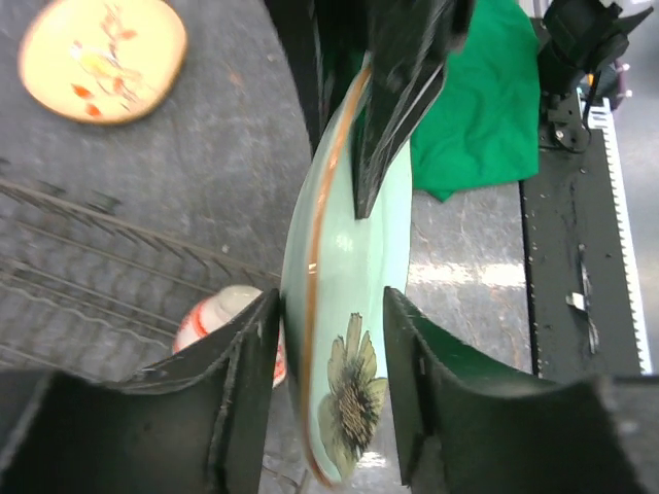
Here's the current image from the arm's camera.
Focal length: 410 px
Give me the depth of the spot at 287,453. No need to be exact. Answer in a sentence.
Looking through the camera, the spot at 287,453 is about 414 millimeters away.
How distant is the spot at 287,453 from the spot at 328,237? No need to be exact. Answer in a sentence.
Measured point to point, the spot at 328,237 and the spot at 287,453 are 355 millimeters apart.
What's the depth of the spot at 36,327 in this frame? No need to be exact. Tell me briefly.
The spot at 36,327 is at a depth of 437 millimeters.
Say the depth of the spot at 203,44. No need to be exact. Answer in a sentence.
The image puts the spot at 203,44 at a depth of 538 millimeters.
Find which of the spot at 615,47 and the spot at 64,146 lies farther from the camera. Answer in a sentence.
Depth comparison of the spot at 615,47 and the spot at 64,146: the farther is the spot at 64,146.
